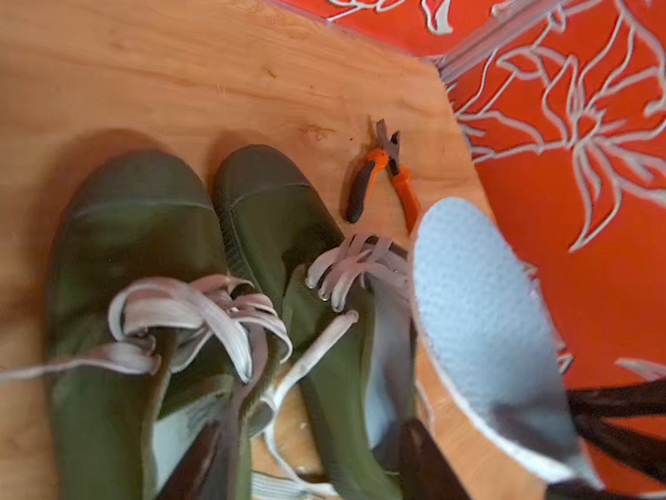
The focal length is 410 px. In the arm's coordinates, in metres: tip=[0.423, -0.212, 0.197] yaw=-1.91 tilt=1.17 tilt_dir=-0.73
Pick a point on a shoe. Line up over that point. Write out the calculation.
Shoe: pixel (125, 243)
Spot straight below the gripper: (115, 456)
Offset right in the picture ≈ -0.012 m, ignoring height (the point only appears right of the landing spot because of the viewpoint)
Offset up in the picture ≈ 0.097 m
Picture right, in the arm's axes = (cos(yaw), sin(yaw)) = (cos(-1.91), sin(-1.91)) = (-0.333, -0.943)
Picture up, in the arm's axes = (-sin(yaw), cos(yaw)) = (0.943, -0.333)
Move = offset right · picture right + offset up · picture up = -0.012 · (-0.333, -0.943) + 0.097 · (0.943, -0.333) = (0.095, -0.021) m
Goal = tip + move = (0.423, -0.212) + (0.095, -0.021) = (0.518, -0.233) m
Length of the move = √(0.095² + (-0.021)²) = 0.097 m
Lined up before the move (within 0.02 m)? 0.097 ≥ 0.02, so no
